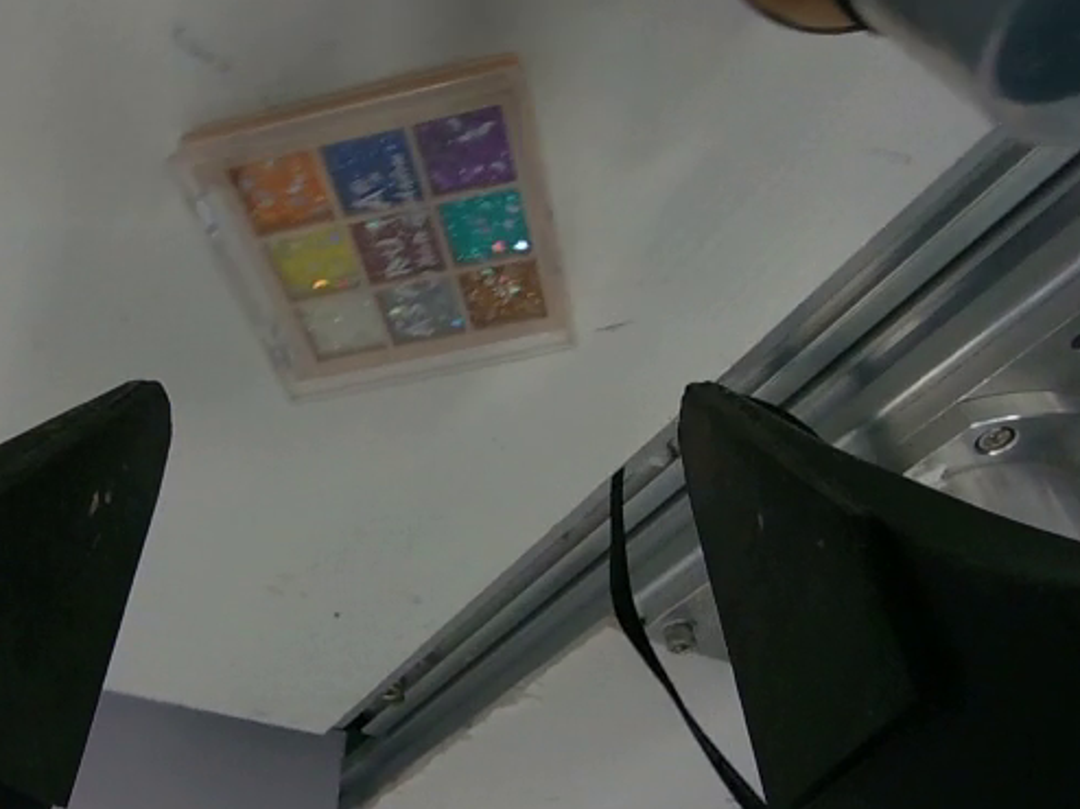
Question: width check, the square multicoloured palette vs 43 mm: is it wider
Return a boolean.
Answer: True

